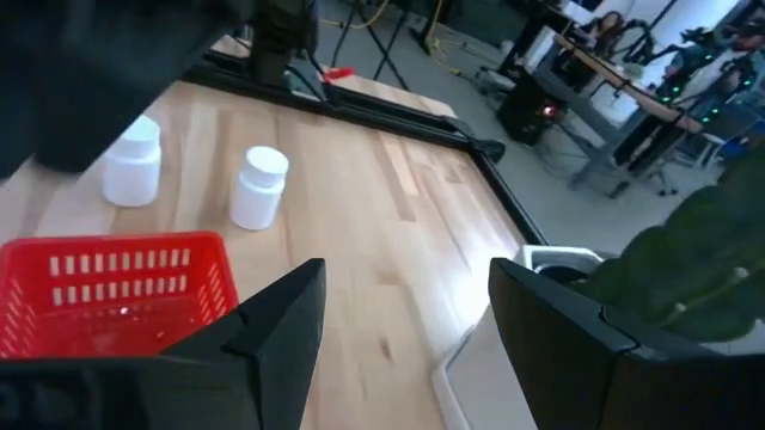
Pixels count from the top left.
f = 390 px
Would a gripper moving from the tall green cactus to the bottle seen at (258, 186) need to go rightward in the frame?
no
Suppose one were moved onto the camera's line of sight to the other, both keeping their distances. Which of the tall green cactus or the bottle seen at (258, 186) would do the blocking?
the tall green cactus
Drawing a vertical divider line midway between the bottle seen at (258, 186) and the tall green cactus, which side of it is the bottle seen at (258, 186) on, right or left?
left
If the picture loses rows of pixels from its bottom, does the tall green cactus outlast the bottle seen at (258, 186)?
no
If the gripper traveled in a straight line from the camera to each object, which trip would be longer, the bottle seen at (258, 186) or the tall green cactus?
the bottle
